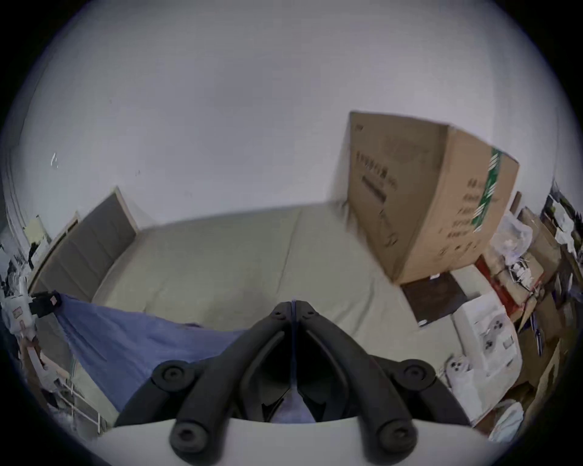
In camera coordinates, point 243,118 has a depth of 67.6cm.
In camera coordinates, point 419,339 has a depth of 33.9cm.
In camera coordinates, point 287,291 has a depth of 53.1cm.
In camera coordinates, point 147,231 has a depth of 92.9cm.
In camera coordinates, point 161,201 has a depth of 89.3cm.
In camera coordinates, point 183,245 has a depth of 76.2cm.
